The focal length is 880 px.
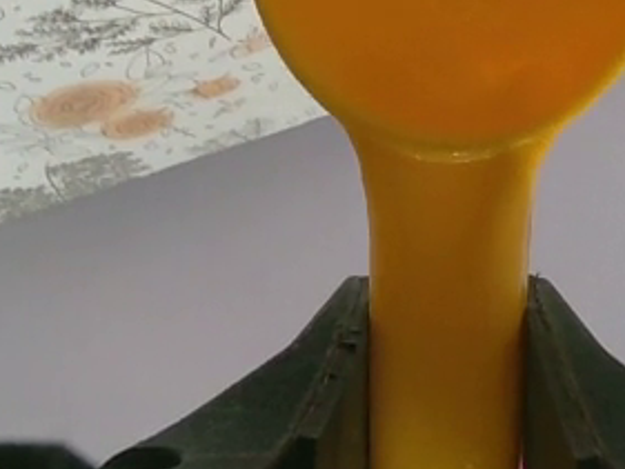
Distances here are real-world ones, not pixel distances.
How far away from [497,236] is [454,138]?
0.015 meters

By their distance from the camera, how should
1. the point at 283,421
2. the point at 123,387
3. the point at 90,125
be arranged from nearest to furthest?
1. the point at 283,421
2. the point at 90,125
3. the point at 123,387

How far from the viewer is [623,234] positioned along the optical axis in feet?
1.659

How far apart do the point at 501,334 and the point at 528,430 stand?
13mm

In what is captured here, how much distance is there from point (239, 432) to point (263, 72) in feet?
1.011

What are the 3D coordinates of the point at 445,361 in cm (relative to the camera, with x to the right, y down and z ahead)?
(1.8, 1.7, 11.5)

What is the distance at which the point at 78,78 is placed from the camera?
32.8cm

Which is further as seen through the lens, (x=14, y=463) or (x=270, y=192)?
(x=270, y=192)

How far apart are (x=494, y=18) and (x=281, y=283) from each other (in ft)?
1.338

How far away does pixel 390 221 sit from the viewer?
0.107 meters

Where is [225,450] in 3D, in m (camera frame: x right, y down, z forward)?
(-0.007, 0.019, 0.079)

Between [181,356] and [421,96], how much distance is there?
409mm

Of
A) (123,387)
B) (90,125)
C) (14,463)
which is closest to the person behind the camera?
(14,463)

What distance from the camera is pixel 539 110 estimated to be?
3.79 inches

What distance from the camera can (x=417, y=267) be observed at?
10.9cm

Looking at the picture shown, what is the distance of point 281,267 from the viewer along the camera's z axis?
0.497 metres

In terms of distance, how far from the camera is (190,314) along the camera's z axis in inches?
19.40

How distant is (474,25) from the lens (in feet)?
0.306

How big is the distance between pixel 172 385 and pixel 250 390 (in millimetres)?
401

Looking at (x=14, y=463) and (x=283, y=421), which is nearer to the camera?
(x=14, y=463)

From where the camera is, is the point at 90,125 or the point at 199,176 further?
the point at 199,176

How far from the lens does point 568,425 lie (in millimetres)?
82

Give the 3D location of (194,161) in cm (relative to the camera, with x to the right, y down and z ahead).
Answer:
(-6.4, -4.2, 50.4)
